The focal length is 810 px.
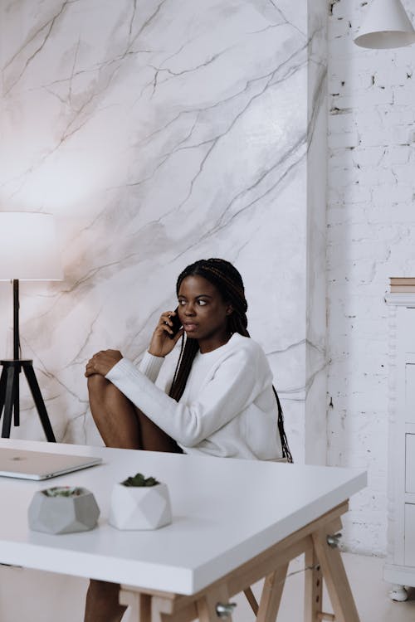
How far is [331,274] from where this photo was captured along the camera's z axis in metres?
3.34

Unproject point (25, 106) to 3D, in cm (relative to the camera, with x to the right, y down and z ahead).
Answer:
(-85, -95, 375)

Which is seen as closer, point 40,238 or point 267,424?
point 267,424

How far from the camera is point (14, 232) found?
3170mm

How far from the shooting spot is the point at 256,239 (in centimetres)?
322

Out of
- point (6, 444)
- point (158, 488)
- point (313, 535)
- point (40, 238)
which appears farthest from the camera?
point (40, 238)

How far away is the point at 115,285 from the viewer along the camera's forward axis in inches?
138

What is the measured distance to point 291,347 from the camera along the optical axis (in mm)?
3148

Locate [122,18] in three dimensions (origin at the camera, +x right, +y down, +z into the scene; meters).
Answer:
(-0.37, -1.27, 3.51)

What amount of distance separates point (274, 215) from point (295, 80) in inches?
20.8

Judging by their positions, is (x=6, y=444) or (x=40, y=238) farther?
(x=40, y=238)

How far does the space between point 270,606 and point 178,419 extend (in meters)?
0.63

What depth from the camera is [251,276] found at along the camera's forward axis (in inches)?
127

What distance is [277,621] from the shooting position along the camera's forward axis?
255 centimetres

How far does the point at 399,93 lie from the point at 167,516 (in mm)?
2474

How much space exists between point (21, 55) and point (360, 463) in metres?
2.38

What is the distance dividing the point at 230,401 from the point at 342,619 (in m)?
0.72

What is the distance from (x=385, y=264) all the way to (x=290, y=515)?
2123 millimetres

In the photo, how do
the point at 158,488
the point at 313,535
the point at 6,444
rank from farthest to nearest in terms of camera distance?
1. the point at 6,444
2. the point at 313,535
3. the point at 158,488

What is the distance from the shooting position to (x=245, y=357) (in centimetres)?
217

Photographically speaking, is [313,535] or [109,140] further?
[109,140]

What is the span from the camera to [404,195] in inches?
127

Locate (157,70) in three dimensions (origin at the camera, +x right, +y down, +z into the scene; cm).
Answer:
(-21, -102, 343)
